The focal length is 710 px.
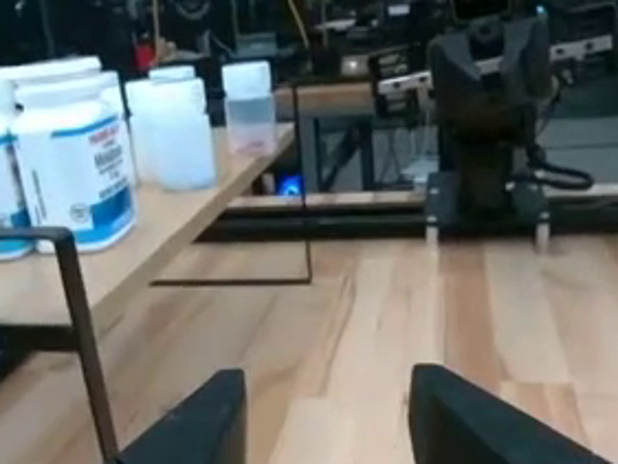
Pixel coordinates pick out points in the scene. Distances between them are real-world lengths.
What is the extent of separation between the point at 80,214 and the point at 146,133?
0.128m

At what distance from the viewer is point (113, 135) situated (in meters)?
0.324

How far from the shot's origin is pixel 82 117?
0.990 feet

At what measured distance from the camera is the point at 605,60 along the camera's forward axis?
21.43 inches

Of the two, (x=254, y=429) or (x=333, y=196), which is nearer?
(x=254, y=429)

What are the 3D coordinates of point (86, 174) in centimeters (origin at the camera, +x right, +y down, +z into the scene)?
(-9.7, -2.5, 30.6)

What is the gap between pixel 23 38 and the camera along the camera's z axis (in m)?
4.192

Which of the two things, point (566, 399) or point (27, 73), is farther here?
point (566, 399)

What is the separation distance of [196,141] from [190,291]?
270mm

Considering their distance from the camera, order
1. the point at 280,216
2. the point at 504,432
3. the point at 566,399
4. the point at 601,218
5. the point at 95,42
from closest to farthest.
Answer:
the point at 504,432 → the point at 566,399 → the point at 601,218 → the point at 280,216 → the point at 95,42

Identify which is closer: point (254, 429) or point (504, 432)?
point (504, 432)

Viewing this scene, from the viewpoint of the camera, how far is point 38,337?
0.790 feet

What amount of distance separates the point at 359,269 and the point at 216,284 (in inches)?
5.32

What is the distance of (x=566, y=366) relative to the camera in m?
0.478

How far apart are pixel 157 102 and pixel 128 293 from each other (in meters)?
0.158

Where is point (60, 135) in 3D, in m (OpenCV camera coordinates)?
(-0.104, -0.040, 0.293)

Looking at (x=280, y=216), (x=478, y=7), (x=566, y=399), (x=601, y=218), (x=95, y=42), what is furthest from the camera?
(x=95, y=42)

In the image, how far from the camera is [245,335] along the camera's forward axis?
0.561m

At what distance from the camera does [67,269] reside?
0.231 m

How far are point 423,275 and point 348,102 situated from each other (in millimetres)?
1481

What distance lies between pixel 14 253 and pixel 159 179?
12.9cm

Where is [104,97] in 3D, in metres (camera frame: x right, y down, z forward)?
(-0.093, -0.061, 0.321)

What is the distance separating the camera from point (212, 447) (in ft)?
0.247
